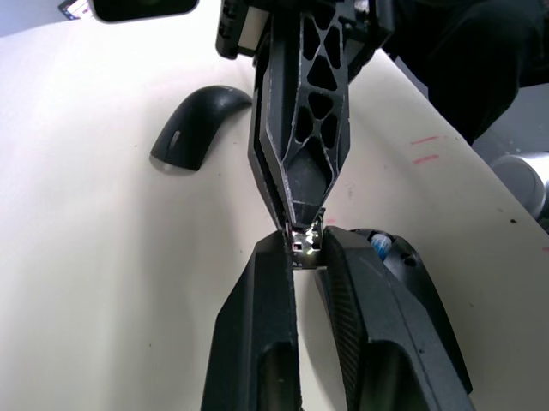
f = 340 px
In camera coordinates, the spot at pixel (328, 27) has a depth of 4 inches.
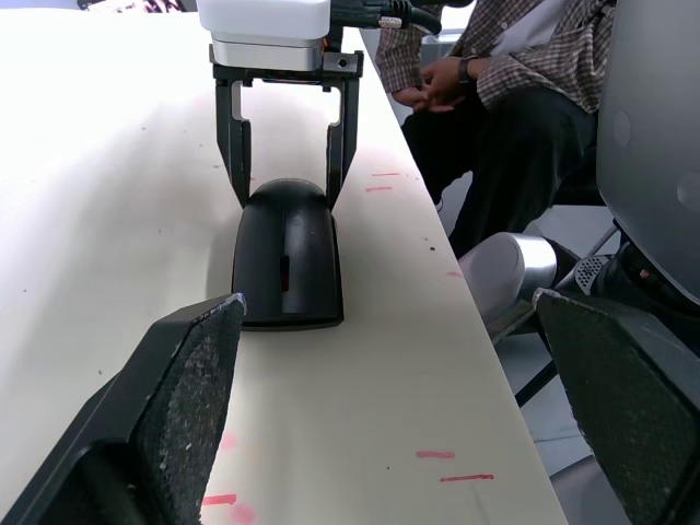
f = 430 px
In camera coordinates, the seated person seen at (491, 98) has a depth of 36 inches.
